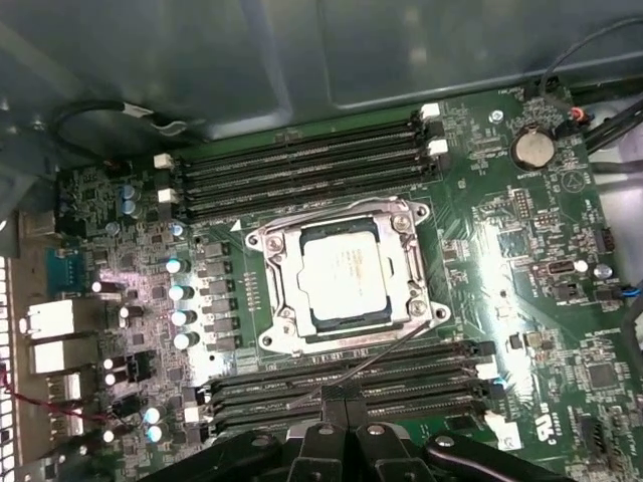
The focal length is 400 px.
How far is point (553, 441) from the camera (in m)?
0.200
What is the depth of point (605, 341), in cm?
20.4
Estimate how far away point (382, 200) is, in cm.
21.7
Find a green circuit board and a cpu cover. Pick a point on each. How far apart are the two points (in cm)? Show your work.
Green circuit board: at (522, 251), depth ≈ 21.3 cm
Cpu cover: at (417, 266), depth ≈ 21.1 cm
Gap across the image ≈ 5.8 cm
Depth gap = 21.3 − 21.1 = 0.2 cm
Straight-line distance = √(gap across the image² + depth gap²) = √(5.8² + 0.2²) = 5.8 cm
